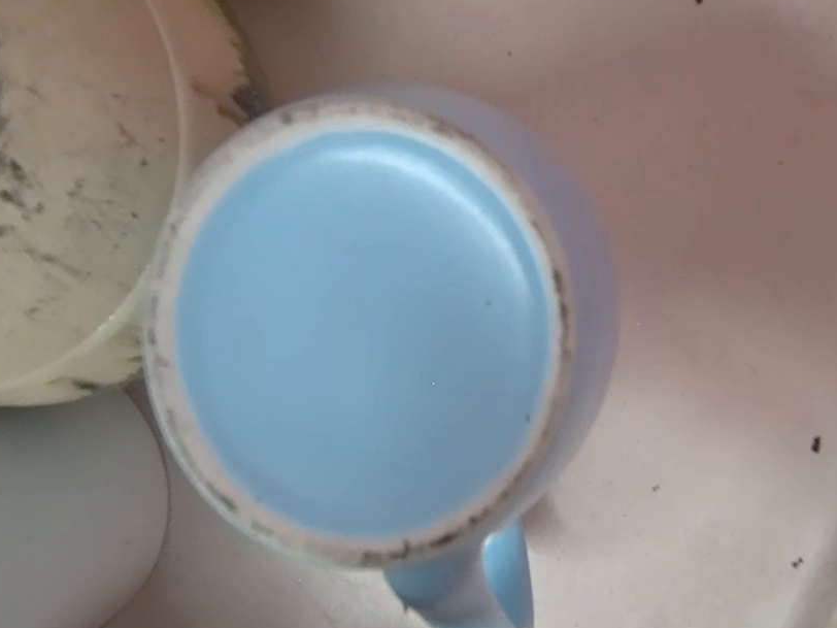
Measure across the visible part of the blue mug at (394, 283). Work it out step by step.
Real span ≈ 6.0 cm
Edge pixels: (310, 559), (452, 93)
Apparent span = √((452 − 310)² + (559 − 93)²) = 487 px
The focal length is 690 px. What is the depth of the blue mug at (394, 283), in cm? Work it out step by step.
Depth = focal length × real span ÷ apparent span = 690 × 6.0 ÷ 487 = 8.5 cm
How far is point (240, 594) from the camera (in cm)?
20.3
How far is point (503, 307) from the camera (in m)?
0.09
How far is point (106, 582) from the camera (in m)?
0.18
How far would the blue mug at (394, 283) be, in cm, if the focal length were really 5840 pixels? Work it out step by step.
Depth = focal length × real span ÷ apparent span = 5840 × 6.0 ÷ 487 = 72.0 cm
